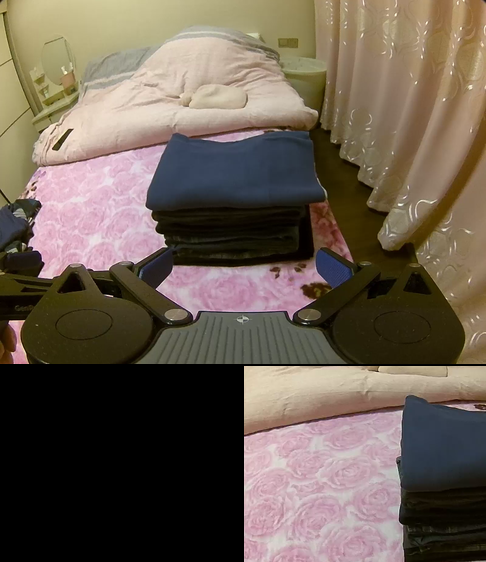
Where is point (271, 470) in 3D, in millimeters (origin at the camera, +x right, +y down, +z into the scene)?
(-270, 10, 735)

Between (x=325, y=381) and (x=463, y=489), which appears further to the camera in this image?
(x=325, y=381)

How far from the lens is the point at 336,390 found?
86.6 cm

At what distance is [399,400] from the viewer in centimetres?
87.3

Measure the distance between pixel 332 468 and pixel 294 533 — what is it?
20.7 cm

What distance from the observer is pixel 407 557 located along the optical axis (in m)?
0.451

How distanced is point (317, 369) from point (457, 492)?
77.2 cm

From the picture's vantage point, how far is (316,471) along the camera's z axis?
27.33 inches

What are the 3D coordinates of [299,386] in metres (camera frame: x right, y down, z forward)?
(-0.231, -0.272, 0.881)

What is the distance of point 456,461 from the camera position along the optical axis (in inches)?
14.28

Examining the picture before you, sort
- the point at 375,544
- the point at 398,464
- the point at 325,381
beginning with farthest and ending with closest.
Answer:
the point at 325,381 > the point at 398,464 > the point at 375,544

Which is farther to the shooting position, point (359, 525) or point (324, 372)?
point (324, 372)

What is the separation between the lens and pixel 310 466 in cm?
71.4

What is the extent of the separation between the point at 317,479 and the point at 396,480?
7.92 inches

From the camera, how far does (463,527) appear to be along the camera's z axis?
0.414 m

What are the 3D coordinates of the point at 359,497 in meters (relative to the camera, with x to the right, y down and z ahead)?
(-0.013, 0.075, 0.603)

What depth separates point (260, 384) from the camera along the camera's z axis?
36.61 inches

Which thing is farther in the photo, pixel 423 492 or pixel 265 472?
pixel 265 472

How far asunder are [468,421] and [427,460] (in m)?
0.120

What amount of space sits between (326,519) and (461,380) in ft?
2.119

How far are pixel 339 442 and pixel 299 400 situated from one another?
0.763ft

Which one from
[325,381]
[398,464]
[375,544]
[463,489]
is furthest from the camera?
[325,381]

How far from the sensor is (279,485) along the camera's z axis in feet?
2.232
